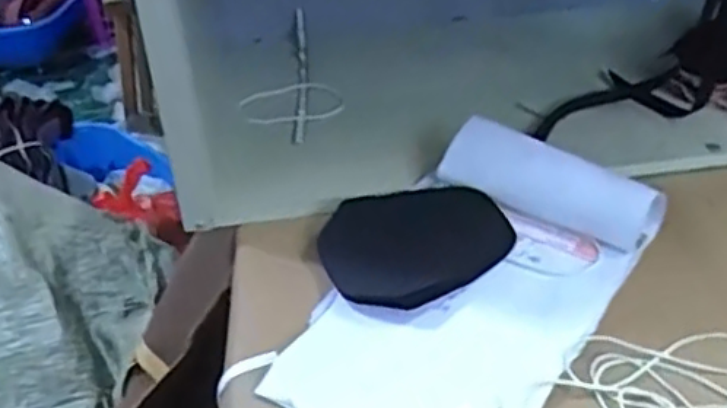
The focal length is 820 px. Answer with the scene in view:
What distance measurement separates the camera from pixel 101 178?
1.660 meters

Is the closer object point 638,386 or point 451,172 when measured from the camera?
point 638,386

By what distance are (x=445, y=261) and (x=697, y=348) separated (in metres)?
0.137

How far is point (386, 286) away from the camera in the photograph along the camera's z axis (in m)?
0.452

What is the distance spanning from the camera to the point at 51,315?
32.03 inches

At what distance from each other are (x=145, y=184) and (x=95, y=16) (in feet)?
2.767

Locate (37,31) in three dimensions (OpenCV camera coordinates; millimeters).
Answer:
(-852, -452, 2132)

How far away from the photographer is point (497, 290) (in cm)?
44.8

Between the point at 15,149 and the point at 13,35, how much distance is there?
745 millimetres

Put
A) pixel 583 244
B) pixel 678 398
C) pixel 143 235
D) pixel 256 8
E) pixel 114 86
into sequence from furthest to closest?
pixel 114 86
pixel 143 235
pixel 256 8
pixel 583 244
pixel 678 398

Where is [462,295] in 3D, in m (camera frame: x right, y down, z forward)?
(0.054, 0.050, 0.447)

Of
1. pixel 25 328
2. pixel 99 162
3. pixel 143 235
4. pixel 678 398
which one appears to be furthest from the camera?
pixel 99 162

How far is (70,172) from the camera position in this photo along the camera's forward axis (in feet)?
5.298

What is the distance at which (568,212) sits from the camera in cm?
49.5

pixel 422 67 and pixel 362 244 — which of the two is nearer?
pixel 362 244

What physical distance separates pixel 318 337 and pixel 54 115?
131.0 centimetres

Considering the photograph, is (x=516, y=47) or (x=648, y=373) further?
(x=516, y=47)

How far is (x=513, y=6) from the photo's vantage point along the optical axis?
0.732m

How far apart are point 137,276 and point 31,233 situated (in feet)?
0.404

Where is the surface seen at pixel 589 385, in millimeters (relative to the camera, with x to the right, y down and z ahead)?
(110, 89, 400)

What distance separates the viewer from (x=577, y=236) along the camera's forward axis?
0.480m

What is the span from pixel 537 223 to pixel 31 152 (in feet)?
4.235

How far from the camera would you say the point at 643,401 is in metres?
0.392
